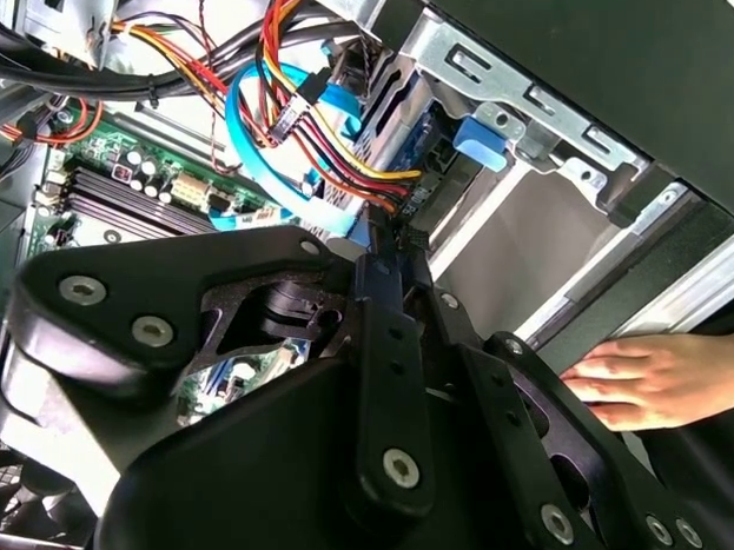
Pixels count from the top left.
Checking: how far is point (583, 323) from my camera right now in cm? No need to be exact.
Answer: 17 cm
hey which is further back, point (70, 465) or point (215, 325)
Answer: Point (215, 325)
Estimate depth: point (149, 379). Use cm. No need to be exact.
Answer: 7 cm
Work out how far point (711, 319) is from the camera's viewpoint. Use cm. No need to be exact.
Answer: 43 cm
